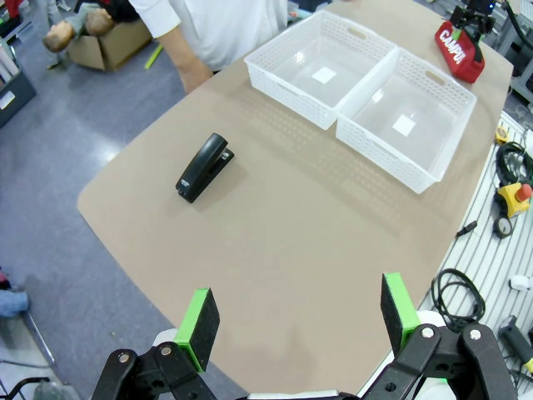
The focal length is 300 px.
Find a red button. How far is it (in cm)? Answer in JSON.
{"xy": [525, 191], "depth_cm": 55.5}
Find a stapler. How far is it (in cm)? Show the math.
Position in the image: (204, 167)
Edge pixels: (178, 194), (226, 141)
Apparent size = √((226 − 178)² + (194 − 141)²) = 72 px
Actual size ≈ 11.8 cm
Depth = focal length × actual size ÷ apparent size = 300 × 11.8 ÷ 72 = 49.2 cm
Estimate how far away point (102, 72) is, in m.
1.989
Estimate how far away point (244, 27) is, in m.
0.705
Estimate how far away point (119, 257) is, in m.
0.468
